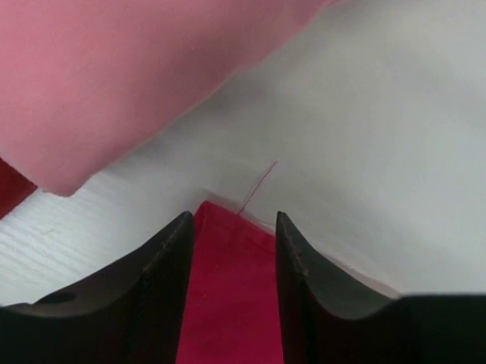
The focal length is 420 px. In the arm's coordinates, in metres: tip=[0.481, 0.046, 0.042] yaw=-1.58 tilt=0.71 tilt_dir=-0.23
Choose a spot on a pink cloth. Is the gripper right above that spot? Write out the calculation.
Pink cloth: pixel (74, 31)
Spot straight below the gripper: (223, 202)
Gap right in the picture ≈ -0.043 m
Gap up in the picture ≈ 0.060 m
Picture right, in the arm's axes = (cos(yaw), sin(yaw)) = (cos(-1.58), sin(-1.58)) = (-0.009, -1.000)
Picture up, in the arm's axes = (-sin(yaw), cos(yaw)) = (1.000, -0.009)
Move = gap right × picture right + gap up × picture up = -0.043 × (-0.009, -1.000) + 0.060 × (1.000, -0.009) = (0.060, 0.042) m
Goal = tip + move = (0.481, 0.046) + (0.060, 0.042) = (0.541, 0.088) m
Distance to move = √(0.060² + 0.042²) = 0.073 m
Lined up (within 0.02 m)? 0.073 ≥ 0.02, so no
